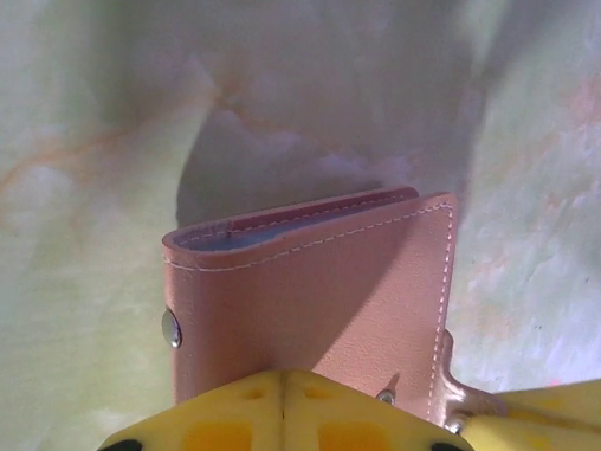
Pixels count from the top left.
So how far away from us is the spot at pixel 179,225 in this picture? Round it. 9 cm
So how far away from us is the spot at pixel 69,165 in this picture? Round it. 7 cm
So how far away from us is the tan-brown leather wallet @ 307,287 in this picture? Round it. 9 cm
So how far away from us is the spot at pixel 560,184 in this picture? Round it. 22 cm
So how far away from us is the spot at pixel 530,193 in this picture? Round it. 20 cm
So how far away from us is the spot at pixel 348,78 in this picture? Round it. 11 cm
